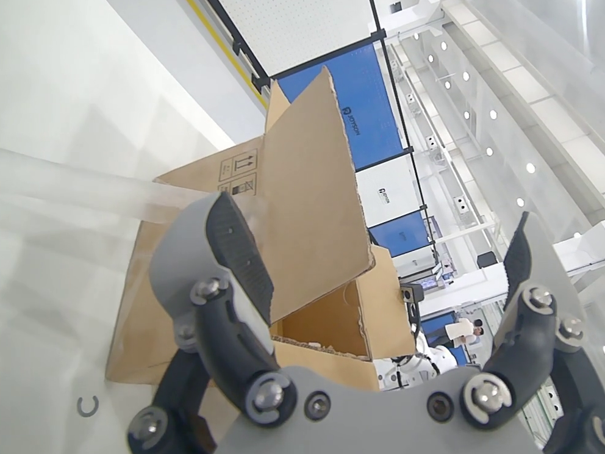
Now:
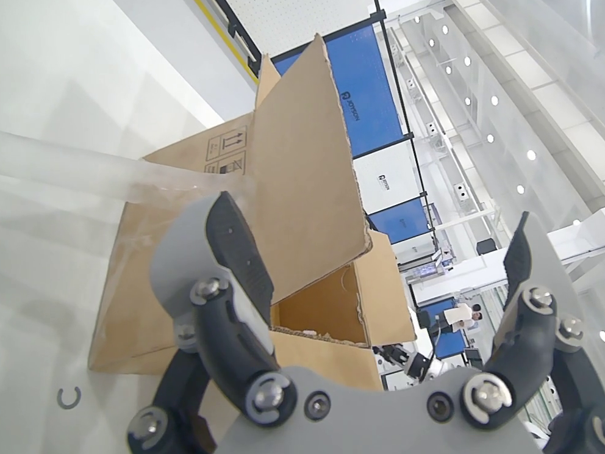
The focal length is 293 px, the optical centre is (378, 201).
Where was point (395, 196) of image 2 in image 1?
[395, 209]
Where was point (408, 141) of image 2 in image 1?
[408, 154]
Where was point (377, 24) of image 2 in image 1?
[377, 41]
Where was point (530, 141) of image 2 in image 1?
[529, 154]
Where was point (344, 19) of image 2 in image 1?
[345, 37]
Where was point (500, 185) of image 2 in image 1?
[500, 198]
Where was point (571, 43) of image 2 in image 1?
[568, 58]
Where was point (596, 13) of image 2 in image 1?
[592, 30]
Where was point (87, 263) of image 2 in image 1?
[106, 278]
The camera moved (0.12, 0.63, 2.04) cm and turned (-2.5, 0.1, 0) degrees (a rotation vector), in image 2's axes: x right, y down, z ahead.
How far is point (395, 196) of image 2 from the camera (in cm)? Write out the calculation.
Match in image 1: (395, 209)
Lens distortion: small
With the camera's turn undone = (395, 209) rotated by (2.5, -0.1, 0) degrees = (394, 196)
Parallax in x = 394 - 395 = -1 px, too small to triangulate
Depth ≈ 436.0 cm
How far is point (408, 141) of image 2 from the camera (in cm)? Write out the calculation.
Match in image 1: (408, 154)
Lens distortion: small
With the camera's turn undone = (408, 154) rotated by (2.5, -0.1, 0) degrees = (408, 141)
Parallax in x = 408 - 408 = 0 px, too small to triangulate
Depth ≈ 349.4 cm
